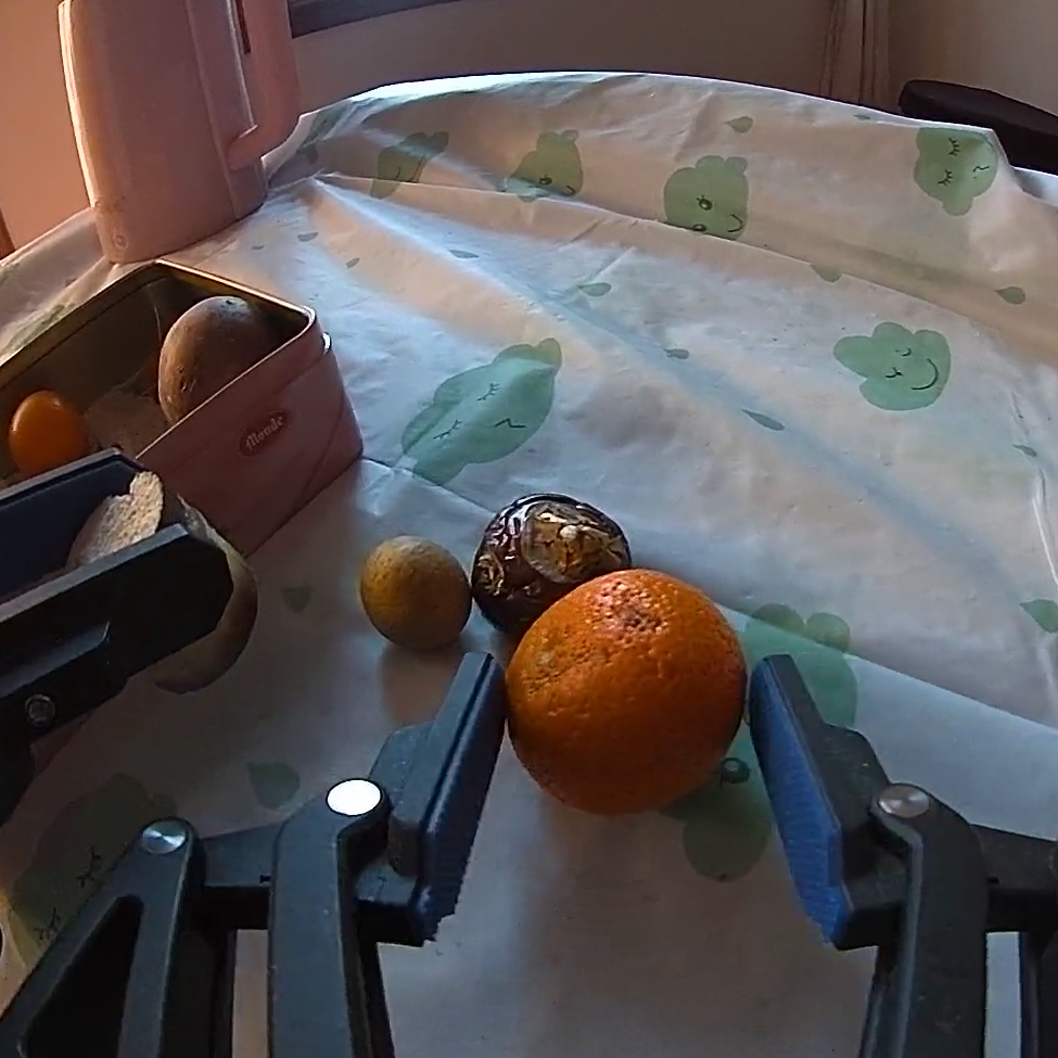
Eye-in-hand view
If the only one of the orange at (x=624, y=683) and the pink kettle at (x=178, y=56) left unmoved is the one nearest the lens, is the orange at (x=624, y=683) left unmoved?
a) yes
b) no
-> a) yes
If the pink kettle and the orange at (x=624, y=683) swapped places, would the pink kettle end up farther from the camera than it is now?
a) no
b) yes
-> a) no
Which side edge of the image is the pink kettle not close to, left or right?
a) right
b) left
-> a) right
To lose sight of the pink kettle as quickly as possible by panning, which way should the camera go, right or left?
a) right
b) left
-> a) right
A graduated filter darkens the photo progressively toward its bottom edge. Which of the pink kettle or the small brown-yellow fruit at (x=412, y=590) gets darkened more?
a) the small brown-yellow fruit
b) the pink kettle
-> a) the small brown-yellow fruit
